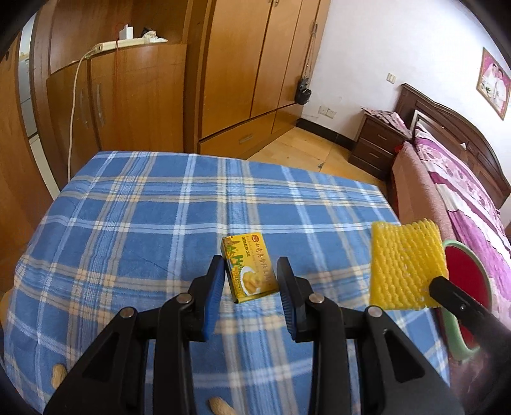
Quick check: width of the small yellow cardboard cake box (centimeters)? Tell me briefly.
The small yellow cardboard cake box: about 2.7 cm.

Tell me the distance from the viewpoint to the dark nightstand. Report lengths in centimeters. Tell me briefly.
Close to 147.9 cm.

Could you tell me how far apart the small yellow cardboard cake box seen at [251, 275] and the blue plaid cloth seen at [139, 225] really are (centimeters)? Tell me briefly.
Approximately 15.1 cm.

